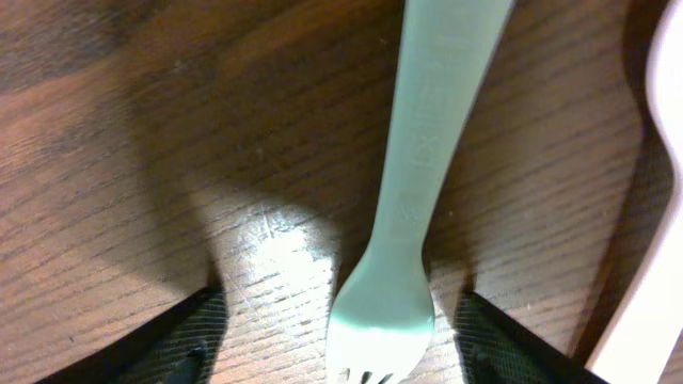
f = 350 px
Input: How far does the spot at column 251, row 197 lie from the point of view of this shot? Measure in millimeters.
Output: Estimated at 83 mm.
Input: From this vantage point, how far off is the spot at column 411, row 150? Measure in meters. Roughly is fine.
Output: The depth is 0.07 m.
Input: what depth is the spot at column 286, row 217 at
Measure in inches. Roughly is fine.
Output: The depth is 3 in.
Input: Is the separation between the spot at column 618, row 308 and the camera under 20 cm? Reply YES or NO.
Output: YES
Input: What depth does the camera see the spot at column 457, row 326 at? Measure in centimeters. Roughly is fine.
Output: I'd say 10 cm.
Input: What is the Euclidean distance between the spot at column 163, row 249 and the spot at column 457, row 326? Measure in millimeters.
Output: Just about 81 mm.
